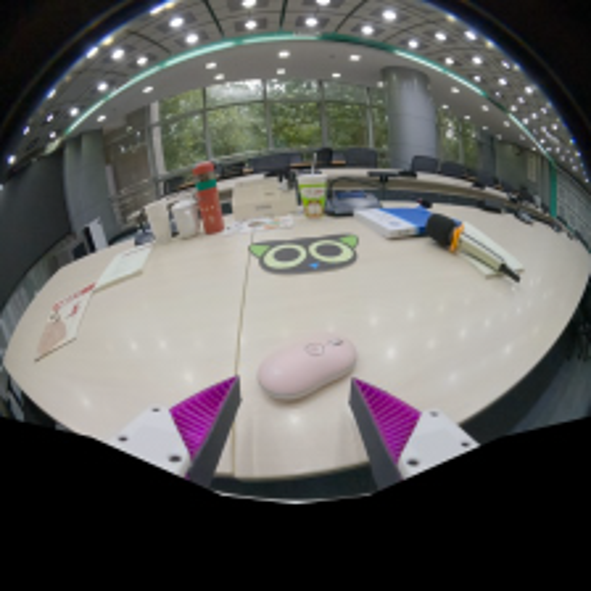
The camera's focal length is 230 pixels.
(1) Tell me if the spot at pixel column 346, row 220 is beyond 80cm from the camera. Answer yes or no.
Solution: No
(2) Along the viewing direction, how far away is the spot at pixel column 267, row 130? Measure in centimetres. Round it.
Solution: 424cm
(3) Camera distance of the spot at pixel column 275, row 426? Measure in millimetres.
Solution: 187mm
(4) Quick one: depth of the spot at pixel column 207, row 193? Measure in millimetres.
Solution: 591mm
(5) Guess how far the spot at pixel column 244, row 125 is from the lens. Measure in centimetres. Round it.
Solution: 406cm
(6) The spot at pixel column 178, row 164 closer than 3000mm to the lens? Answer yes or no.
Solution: No
